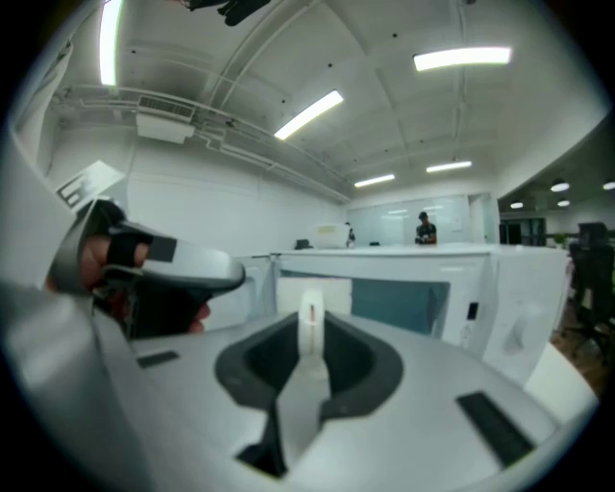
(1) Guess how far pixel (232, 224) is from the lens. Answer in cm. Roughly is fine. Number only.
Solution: 283
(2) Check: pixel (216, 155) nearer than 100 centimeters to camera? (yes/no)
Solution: no
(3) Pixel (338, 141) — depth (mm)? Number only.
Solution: 3478
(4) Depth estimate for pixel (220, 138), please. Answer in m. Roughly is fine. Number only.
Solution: 2.02
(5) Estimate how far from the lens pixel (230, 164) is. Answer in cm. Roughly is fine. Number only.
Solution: 283
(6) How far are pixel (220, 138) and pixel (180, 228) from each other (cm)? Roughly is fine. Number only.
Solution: 177
